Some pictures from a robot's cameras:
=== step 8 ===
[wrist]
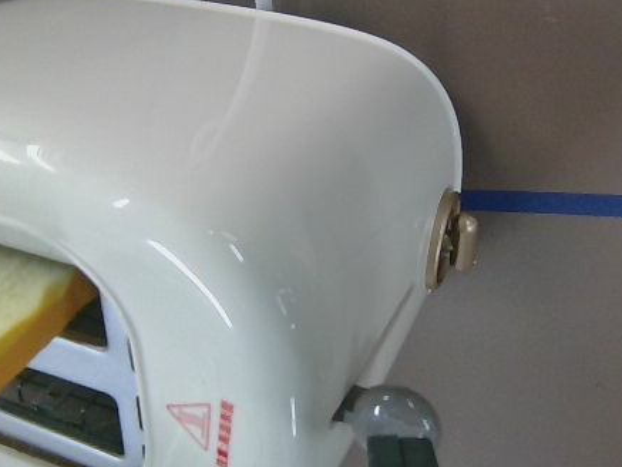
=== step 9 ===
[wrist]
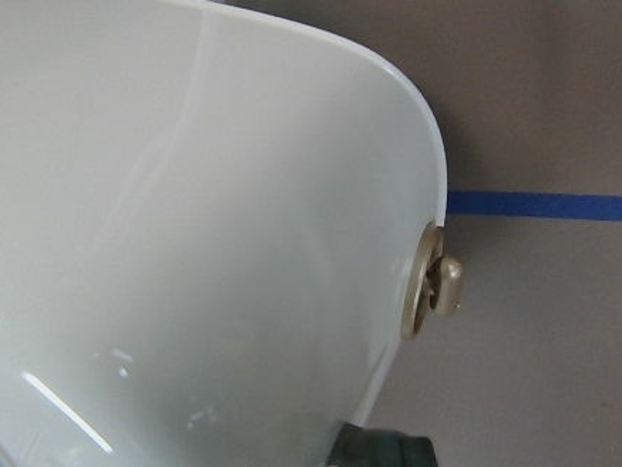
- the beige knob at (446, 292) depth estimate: 19.0 centimetres.
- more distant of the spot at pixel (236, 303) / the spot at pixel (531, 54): The spot at pixel (531, 54).
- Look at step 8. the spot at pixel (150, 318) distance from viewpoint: 15.7 centimetres.
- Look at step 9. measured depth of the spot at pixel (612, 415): 27.4 centimetres.
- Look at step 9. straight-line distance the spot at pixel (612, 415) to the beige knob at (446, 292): 13.6 centimetres.
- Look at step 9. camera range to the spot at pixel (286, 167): 15.5 centimetres.
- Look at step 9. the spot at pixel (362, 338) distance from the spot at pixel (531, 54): 11.2 centimetres.
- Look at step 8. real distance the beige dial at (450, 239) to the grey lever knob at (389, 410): 8.8 centimetres.
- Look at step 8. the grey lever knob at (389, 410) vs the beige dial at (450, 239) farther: The beige dial.
